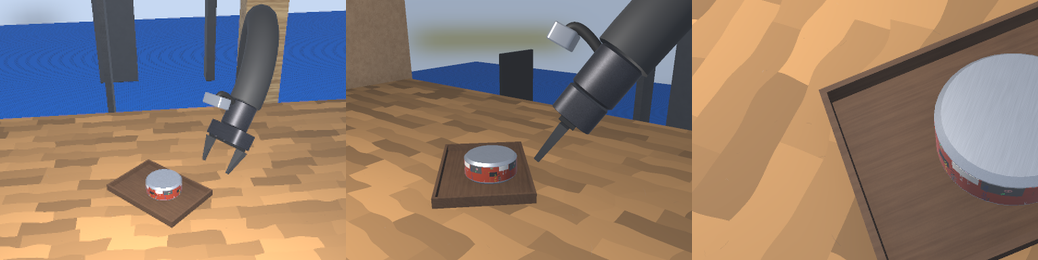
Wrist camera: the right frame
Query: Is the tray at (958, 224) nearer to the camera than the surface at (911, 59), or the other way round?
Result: The tray at (958, 224) is the nearer one.
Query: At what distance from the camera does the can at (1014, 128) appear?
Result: 18.8 cm, roughly.
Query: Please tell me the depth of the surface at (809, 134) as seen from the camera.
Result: About 26.1 cm from the camera.
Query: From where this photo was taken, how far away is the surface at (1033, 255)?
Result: 19.0 cm.
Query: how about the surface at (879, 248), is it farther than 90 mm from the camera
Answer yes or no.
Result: yes
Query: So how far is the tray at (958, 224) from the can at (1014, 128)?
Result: 6.1 cm
